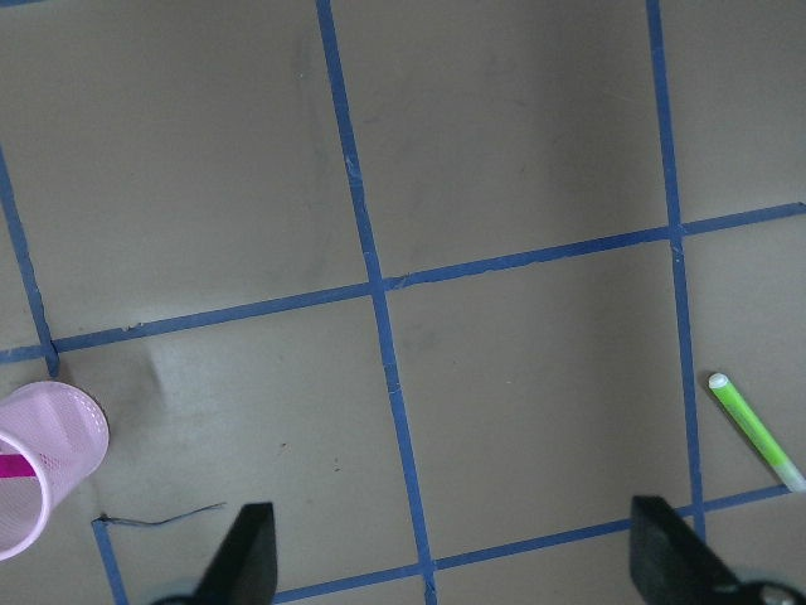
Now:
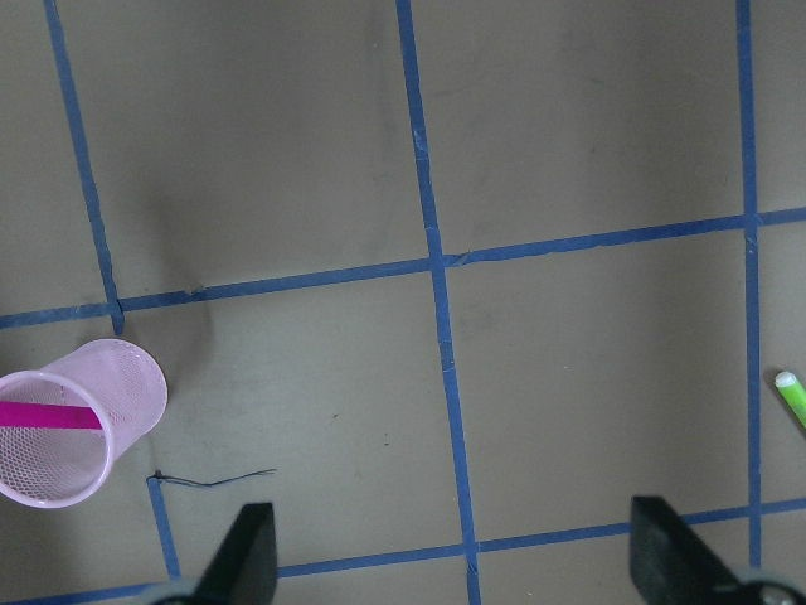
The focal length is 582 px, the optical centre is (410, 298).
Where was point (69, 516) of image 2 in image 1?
[8, 568]
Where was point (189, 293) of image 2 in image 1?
[126, 330]
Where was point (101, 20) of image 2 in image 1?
[20, 58]
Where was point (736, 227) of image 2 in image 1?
[662, 238]
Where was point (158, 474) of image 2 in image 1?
[103, 517]
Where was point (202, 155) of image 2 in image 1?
[132, 190]
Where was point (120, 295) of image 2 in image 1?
[53, 336]
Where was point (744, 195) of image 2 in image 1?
[668, 207]
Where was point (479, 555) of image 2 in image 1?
[436, 573]
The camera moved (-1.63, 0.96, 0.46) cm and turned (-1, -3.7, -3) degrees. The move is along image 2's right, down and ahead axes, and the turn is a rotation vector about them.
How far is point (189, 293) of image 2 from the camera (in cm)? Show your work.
Match in image 1: (126, 330)
Lens distortion: small
With the camera's turn undone = (126, 330) rotated by (1, 3.7, 3) degrees = (170, 306)
Disparity in x = 170 − 189 = -19 px
Pixels from centre = 170 − 410 = -240 px
Depth = (focal length × move right − pixels from centre × move ahead) / disparity = (582 × (-1.63) − (-240) × 0.46) / (-19) = (-948.66 − (-110.4)) / (-19) = -838.26 / (-19) = 44.1 cm
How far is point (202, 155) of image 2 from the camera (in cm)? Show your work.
Match in image 1: (132, 190)
Lens distortion: small
With the camera's turn undone = (132, 190) rotated by (1, 3.7, 3) degrees = (182, 169)
Disparity in x = 182 − 202 = -20 px
Pixels from centre = 182 − 410 = -228 px
Depth = (focal length × move right − pixels from centre × move ahead) / disparity = (582 × (-1.63) − (-228) × 0.46) / (-20) = (-948.66 − (-104.88)) / (-20) = -843.78 / (-20) = 42.2 cm
